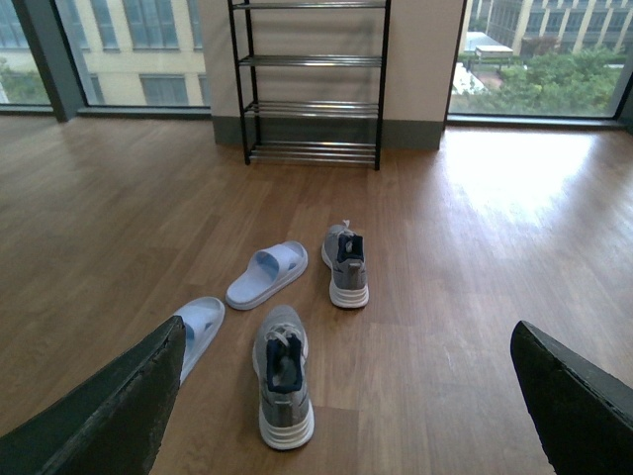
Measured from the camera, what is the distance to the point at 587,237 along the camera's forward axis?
1.10 meters

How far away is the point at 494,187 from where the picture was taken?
139.1 centimetres

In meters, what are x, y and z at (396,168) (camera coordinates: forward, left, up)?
(1.534, -0.308, 0.286)

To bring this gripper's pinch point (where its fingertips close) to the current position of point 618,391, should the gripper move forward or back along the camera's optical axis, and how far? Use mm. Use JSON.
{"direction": "back", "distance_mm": 27}

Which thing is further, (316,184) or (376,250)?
(316,184)

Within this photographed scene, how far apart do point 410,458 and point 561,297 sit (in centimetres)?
54.4

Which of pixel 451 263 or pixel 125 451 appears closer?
pixel 125 451

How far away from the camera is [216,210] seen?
1.25 metres

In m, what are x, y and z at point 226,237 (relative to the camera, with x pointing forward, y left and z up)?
(1.106, 0.255, 0.015)

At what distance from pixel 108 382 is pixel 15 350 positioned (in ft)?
2.91

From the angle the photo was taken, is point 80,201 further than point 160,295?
Yes

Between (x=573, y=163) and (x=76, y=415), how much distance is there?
189.3 cm

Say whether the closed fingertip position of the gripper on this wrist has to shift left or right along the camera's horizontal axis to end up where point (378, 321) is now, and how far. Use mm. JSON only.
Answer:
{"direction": "right", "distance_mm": 120}

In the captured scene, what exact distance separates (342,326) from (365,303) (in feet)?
0.24

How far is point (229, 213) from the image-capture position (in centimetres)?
122.8

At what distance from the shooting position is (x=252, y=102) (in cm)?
154.5

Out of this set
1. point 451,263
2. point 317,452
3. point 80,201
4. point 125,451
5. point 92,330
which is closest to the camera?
point 125,451

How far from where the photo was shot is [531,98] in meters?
1.79

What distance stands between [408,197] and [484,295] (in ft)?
1.69

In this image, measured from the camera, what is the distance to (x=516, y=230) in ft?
3.72

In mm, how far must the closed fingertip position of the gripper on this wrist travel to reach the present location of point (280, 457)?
577

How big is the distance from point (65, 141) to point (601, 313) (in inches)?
85.33

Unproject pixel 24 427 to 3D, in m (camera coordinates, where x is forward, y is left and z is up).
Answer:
(0.061, 0.046, -0.029)

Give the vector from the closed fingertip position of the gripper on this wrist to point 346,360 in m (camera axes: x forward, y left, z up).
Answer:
(0.634, -0.048, -0.198)

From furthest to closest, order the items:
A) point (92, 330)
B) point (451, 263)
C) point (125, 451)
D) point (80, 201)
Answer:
point (80, 201) > point (451, 263) > point (92, 330) > point (125, 451)

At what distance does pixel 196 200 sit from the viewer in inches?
51.28

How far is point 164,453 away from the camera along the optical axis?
58.8 centimetres
